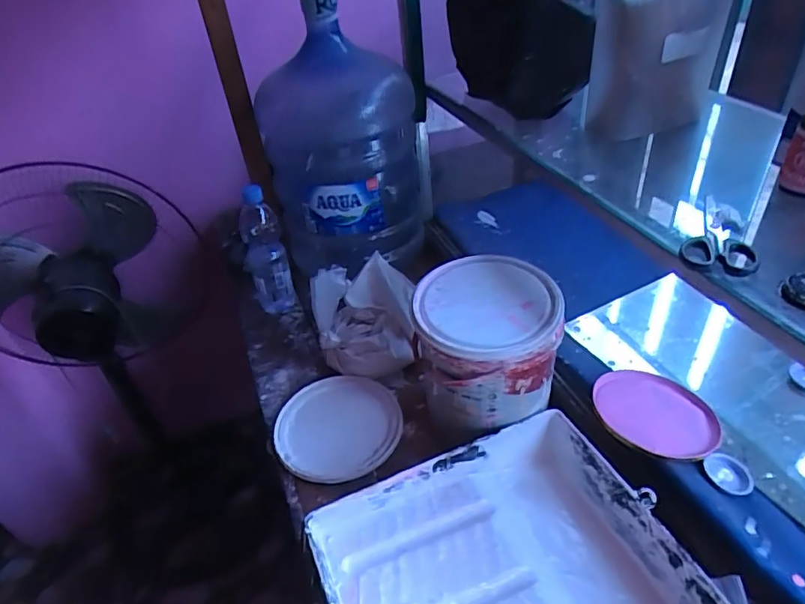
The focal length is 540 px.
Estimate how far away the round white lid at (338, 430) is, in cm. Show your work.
Opposite edges: (274, 430), (403, 430)
True size ≈ 18.4 cm
Apparent size = 403 - 274 = 129 px
Depth = focal length · true size / apparent size = 540 · 18.4 / 129 = 77.0 cm
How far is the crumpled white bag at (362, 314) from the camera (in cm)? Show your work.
Opposite edges: (375, 252), (374, 378)
True size ≈ 19.9 cm
Apparent size = √((375 - 374)² + (378 - 252)²) = 126 px
Depth = focal length · true size / apparent size = 540 · 19.9 / 126 = 85.3 cm
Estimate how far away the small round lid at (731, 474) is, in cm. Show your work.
Opposite edges: (705, 456), (751, 492)
True size ≈ 6.6 cm
Apparent size = √((751 - 705)² + (492 - 456)²) = 58 px
Depth = focal length · true size / apparent size = 540 · 6.6 / 58 = 61.4 cm
